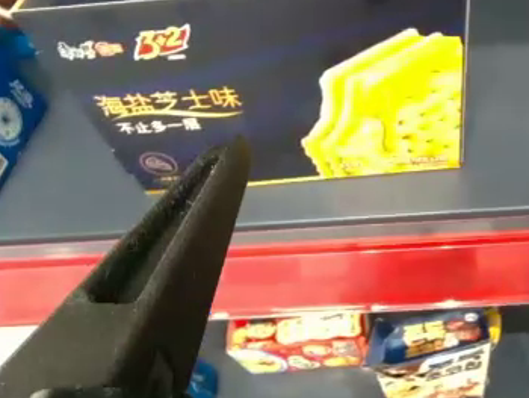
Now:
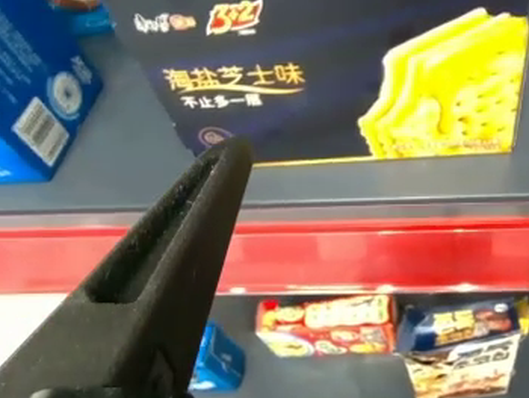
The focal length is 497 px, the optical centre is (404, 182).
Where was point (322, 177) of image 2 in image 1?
[269, 199]
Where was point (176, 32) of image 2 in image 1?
[103, 59]
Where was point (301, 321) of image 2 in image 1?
[272, 337]
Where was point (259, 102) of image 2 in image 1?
[197, 126]
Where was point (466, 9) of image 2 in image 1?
[397, 30]
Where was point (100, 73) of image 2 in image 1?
[43, 96]
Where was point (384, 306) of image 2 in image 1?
[356, 319]
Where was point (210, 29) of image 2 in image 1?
[139, 55]
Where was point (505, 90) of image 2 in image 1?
[446, 107]
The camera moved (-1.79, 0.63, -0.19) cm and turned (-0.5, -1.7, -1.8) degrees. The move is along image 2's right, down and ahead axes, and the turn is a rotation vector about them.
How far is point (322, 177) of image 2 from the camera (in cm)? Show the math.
Match in image 1: (269, 199)
Lens distortion: small
Corrected for the turn = (269, 199) rotated by (0.5, 1.7, 1.8) degrees = (284, 191)
Disparity in x = 284 - 322 = -38 px
Pixels from centre = 284 - 404 = -120 px
Depth = (focal length × move right - pixels from centre × move ahead) / disparity = (497 × (-1.79) - (-120) × (-0.19)) / (-38) = (-889.63 - 22.8) / (-38) = -912.43 / (-38) = 24.0 cm
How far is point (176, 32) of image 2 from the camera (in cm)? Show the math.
Match in image 1: (103, 59)
Lens distortion: small
Corrected for the turn = (103, 59) rotated by (0.5, 1.7, 1.8) degrees = (126, 48)
Disparity in x = 126 - 176 = -50 px
Pixels from centre = 126 - 404 = -278 px
Depth = (focal length × move right - pixels from centre × move ahead) / disparity = (497 × (-1.79) - (-278) × (-0.19)) / (-50) = (-889.63 - 52.82) / (-50) = -942.45 / (-50) = 18.8 cm
